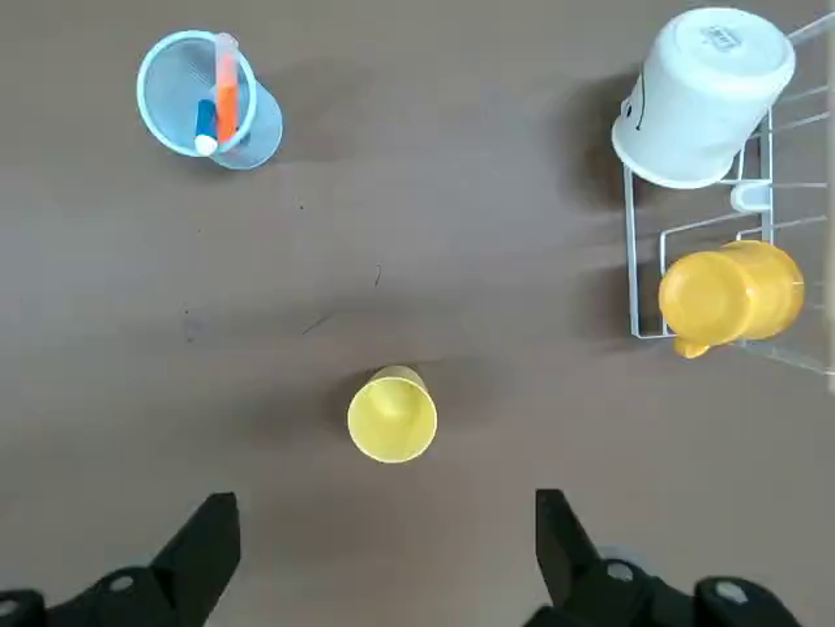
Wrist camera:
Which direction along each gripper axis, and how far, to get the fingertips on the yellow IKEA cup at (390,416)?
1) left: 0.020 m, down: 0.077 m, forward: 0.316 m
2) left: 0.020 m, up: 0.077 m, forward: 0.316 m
1
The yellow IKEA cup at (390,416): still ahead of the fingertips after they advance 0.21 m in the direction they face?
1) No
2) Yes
2
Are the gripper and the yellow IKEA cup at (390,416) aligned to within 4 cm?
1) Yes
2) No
2
